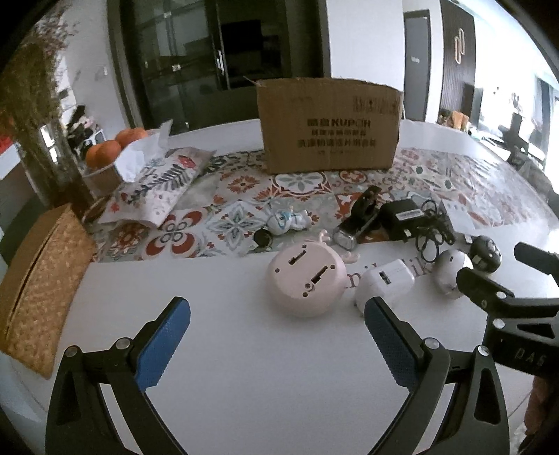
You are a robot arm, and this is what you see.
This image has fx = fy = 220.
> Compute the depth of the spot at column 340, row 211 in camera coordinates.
about 28 cm
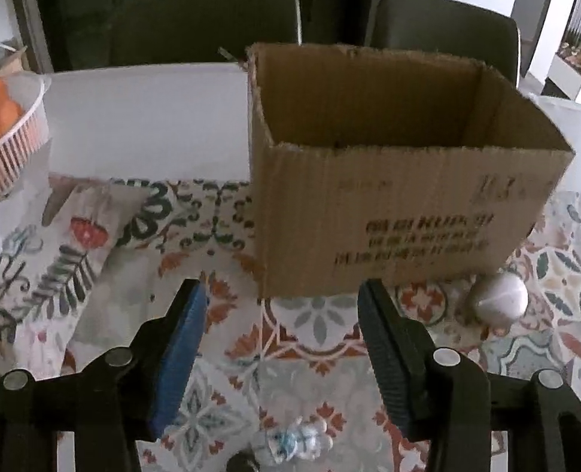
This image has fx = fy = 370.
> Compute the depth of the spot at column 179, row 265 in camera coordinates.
about 31 cm
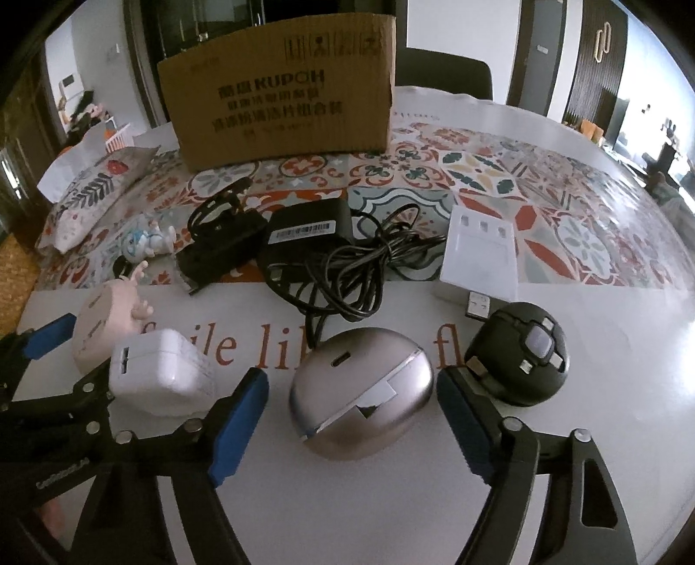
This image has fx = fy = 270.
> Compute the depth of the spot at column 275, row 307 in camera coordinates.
about 15 cm
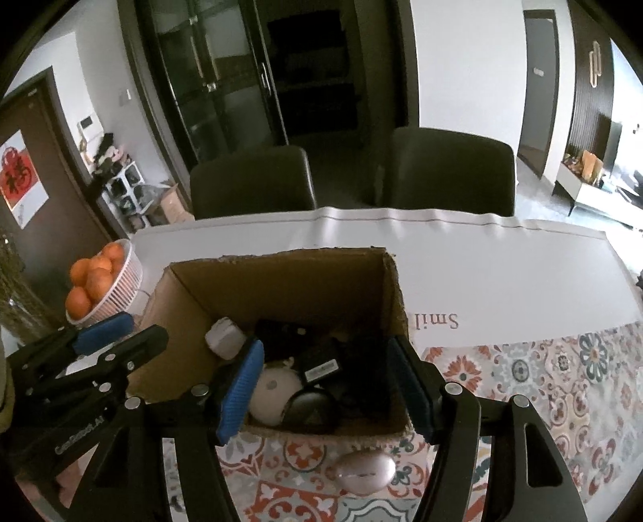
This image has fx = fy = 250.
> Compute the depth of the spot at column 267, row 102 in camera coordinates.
about 108 cm
